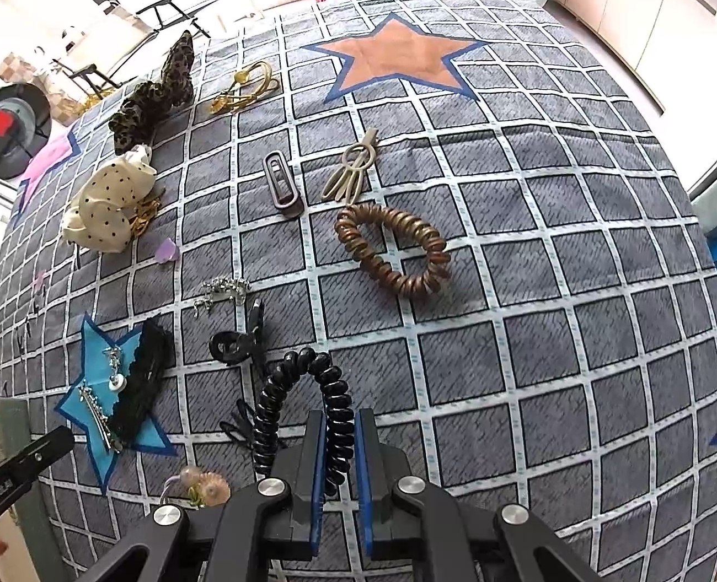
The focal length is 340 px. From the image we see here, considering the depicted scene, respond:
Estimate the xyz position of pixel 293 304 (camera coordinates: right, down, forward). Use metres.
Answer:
(-0.033, 0.007, 0.174)

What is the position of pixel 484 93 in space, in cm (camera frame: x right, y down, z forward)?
(9.1, -14.4, 20.2)

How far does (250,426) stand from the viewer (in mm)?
157

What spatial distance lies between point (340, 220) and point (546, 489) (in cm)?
16.8

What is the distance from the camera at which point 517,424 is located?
5.48 inches

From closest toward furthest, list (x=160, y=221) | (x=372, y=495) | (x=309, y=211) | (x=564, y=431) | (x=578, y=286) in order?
1. (x=372, y=495)
2. (x=564, y=431)
3. (x=578, y=286)
4. (x=309, y=211)
5. (x=160, y=221)

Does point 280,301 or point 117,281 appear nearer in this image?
point 280,301

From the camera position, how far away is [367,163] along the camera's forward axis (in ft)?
0.625

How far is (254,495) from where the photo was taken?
0.065 meters

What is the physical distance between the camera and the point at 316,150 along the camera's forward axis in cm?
20.4

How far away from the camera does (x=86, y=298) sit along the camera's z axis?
0.677 ft

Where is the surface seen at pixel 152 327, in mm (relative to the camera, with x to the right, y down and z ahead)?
(-121, 18, 173)

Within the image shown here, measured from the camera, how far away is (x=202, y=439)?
6.24 inches

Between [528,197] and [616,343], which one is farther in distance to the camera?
[528,197]

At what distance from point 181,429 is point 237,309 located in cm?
7.8

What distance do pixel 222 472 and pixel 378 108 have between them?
244mm

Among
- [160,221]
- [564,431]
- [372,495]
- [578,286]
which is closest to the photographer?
[372,495]

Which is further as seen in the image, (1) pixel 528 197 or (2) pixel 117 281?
(2) pixel 117 281

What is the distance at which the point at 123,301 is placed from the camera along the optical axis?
195 millimetres

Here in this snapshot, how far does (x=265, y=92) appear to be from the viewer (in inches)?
9.33

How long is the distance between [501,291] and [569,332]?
0.042 meters

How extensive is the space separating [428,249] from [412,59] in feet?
0.597

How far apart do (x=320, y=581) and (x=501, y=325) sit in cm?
16.1
